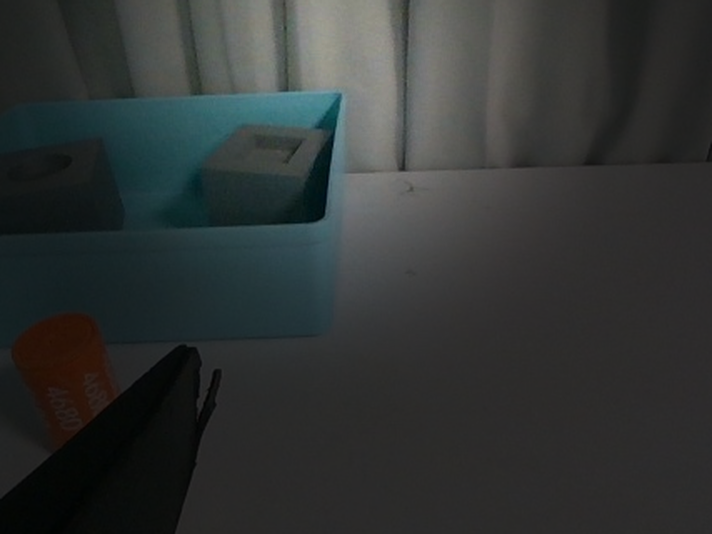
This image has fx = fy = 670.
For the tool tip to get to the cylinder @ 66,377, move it 0.185 m to the left, 0.194 m down and 0.187 m forward.
